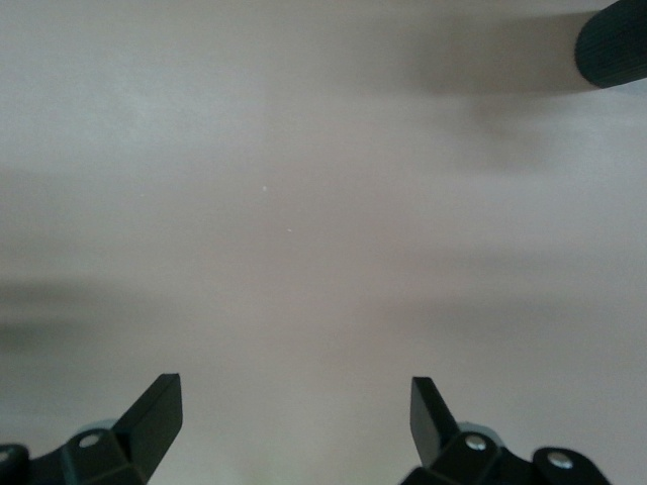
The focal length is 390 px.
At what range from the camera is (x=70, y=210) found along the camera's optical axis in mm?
548

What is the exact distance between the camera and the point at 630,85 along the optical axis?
508 mm

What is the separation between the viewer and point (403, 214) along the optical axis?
544mm

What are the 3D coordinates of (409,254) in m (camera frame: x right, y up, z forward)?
(0.119, -0.014, 0.555)

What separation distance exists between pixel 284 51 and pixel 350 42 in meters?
0.09

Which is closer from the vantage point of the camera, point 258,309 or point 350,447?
point 258,309

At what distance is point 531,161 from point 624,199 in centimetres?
14.4

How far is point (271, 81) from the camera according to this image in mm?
511

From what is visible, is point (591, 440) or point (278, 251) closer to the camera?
point (278, 251)

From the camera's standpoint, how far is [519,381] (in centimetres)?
59.3

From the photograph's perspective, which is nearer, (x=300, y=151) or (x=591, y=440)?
(x=300, y=151)

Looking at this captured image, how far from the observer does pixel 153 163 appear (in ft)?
1.75

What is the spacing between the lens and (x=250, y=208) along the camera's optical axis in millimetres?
545

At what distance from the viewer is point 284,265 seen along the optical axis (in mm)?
561

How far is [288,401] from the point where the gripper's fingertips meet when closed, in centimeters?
48.0

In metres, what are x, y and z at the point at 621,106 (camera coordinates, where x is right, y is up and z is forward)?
(0.390, 0.182, 0.513)

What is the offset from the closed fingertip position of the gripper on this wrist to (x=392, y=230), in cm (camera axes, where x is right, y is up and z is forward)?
(10.4, 7.8, 38.5)

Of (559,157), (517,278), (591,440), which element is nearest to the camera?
(559,157)

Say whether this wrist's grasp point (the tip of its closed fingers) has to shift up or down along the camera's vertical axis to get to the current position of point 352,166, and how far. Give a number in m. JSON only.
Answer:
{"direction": "up", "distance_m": 0.166}

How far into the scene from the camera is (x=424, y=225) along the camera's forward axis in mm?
547

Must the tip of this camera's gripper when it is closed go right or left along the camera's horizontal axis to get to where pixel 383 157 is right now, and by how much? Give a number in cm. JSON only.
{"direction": "right", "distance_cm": 8.9}

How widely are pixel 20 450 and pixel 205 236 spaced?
0.44 meters

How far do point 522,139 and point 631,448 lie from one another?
0.52 m

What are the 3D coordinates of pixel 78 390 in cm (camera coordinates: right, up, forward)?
(-38.6, -22.9, 60.4)

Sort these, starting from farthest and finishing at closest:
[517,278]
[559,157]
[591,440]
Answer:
1. [591,440]
2. [517,278]
3. [559,157]

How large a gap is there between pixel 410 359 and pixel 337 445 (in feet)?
0.61

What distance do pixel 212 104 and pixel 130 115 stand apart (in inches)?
4.43
